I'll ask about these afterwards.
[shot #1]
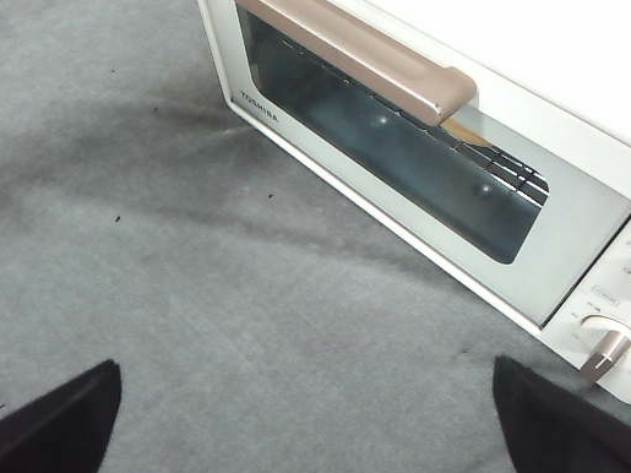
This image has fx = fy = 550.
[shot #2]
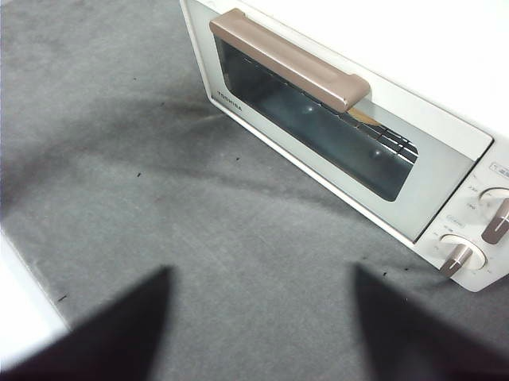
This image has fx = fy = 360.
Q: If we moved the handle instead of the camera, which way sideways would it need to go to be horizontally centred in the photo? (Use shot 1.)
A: Left.
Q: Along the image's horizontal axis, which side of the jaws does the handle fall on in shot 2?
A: Right.
